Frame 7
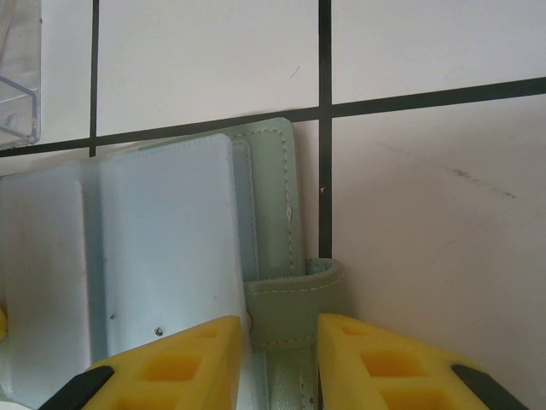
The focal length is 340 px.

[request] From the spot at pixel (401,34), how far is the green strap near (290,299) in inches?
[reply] 3.1 in.
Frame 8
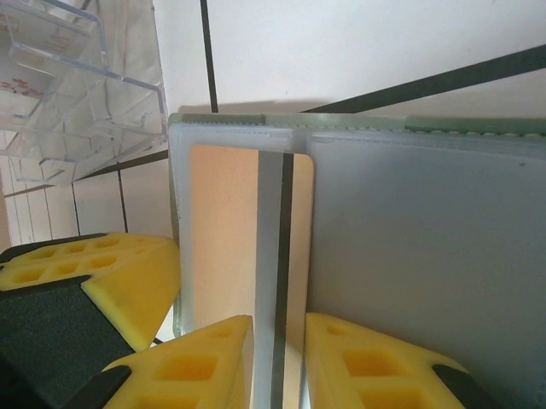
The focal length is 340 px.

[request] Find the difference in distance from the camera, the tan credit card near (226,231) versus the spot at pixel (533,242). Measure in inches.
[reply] 2.0 in.
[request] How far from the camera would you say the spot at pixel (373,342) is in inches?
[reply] 2.8 in.
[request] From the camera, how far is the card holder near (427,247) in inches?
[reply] 2.7 in.
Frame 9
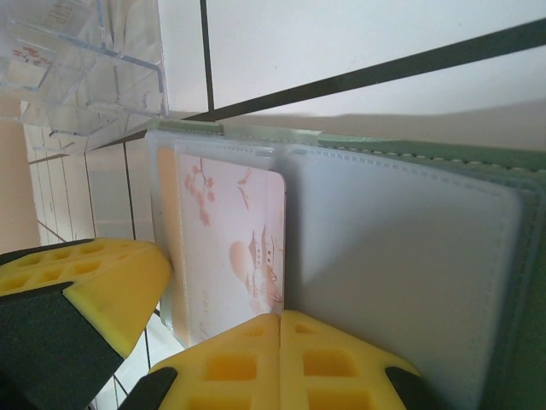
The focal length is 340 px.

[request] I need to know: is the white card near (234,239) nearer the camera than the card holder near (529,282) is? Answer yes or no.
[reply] No.
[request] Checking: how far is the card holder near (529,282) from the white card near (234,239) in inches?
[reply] 2.9 in.
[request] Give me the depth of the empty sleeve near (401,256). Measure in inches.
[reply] 2.6 in.
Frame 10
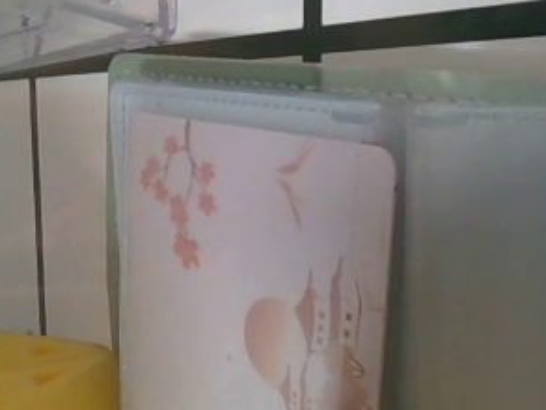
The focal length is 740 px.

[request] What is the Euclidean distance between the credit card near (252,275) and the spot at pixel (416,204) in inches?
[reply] 1.3 in.
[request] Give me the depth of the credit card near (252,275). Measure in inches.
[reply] 4.4 in.
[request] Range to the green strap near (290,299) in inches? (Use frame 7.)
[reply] 3.6 in.
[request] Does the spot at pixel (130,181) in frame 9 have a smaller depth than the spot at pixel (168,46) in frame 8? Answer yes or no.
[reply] No.
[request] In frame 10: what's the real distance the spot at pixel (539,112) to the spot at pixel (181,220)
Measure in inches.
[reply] 2.6 in.
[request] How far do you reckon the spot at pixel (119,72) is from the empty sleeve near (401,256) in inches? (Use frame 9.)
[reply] 7.3 in.
